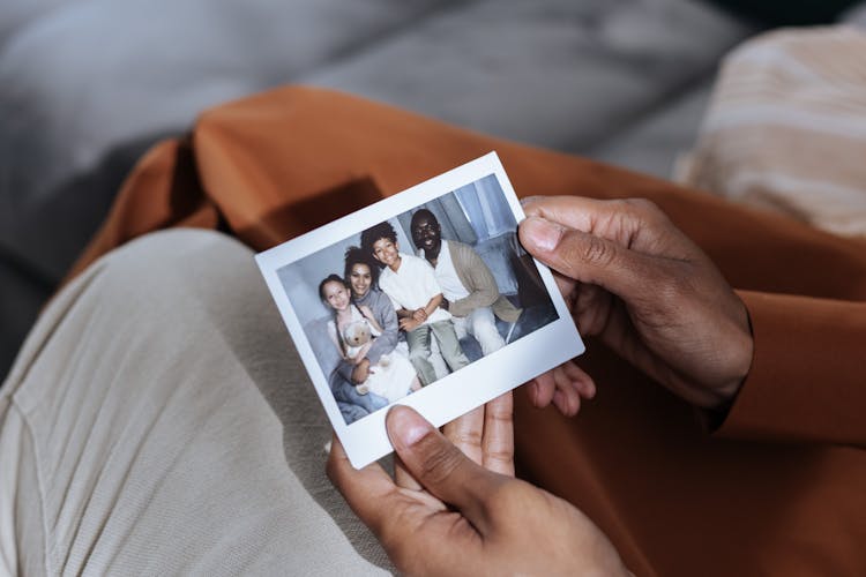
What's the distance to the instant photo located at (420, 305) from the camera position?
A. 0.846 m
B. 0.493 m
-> B
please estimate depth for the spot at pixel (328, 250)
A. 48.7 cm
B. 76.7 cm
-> A
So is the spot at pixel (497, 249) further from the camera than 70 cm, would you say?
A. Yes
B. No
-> B
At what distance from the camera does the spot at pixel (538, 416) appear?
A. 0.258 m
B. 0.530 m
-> B
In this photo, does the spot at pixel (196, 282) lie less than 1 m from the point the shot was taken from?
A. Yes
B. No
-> A
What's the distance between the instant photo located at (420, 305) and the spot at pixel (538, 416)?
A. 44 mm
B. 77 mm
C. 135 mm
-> B
